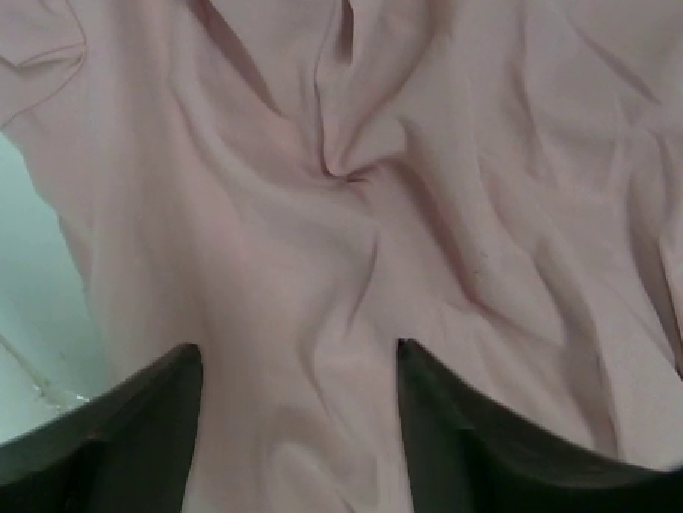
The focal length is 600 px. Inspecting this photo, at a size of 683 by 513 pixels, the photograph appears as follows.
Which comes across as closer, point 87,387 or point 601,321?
point 601,321

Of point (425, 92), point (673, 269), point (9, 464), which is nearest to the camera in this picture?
point (9, 464)

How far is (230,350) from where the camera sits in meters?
0.28

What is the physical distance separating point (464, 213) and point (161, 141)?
0.457 ft

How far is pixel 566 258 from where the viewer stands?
0.25 m

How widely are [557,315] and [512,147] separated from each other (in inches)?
2.90

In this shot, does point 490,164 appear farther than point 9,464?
Yes

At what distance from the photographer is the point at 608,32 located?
0.26 m

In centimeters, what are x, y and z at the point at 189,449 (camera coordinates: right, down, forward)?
(-3.5, 4.5, 13.5)

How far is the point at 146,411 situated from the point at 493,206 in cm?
17.6

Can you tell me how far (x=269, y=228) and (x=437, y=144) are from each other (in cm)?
8.7

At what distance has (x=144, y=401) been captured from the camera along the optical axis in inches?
3.98

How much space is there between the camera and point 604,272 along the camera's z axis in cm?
25.2

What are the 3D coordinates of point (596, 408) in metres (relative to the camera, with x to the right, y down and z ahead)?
(0.117, 0.070, 0.272)

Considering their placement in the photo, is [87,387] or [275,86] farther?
[87,387]

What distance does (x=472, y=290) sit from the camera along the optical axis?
258 millimetres

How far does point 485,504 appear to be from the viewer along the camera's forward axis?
7.1 cm

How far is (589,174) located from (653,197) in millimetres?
34

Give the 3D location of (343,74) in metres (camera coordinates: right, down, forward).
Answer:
(0.000, -0.073, 0.241)

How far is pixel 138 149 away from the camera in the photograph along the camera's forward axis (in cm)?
26.7

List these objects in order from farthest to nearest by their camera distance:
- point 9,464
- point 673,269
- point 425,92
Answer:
point 673,269, point 425,92, point 9,464

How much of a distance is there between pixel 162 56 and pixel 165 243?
8.3 centimetres

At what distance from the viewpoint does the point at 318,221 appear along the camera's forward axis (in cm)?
26.4
